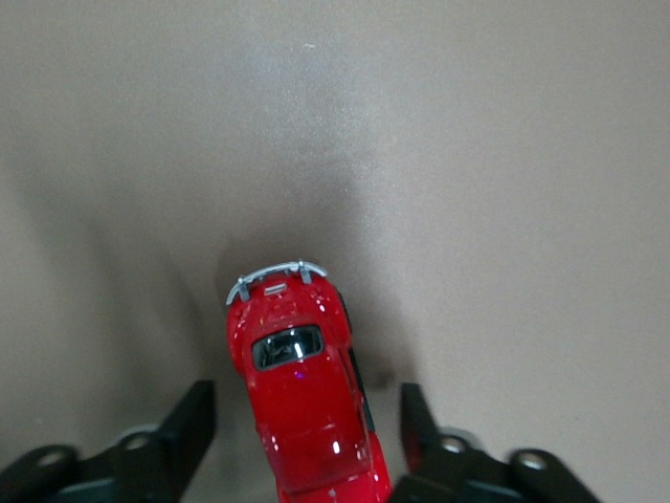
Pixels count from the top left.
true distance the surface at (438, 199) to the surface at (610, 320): 4in
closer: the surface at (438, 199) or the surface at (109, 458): The surface at (109, 458)
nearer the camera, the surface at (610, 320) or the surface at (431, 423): The surface at (431, 423)
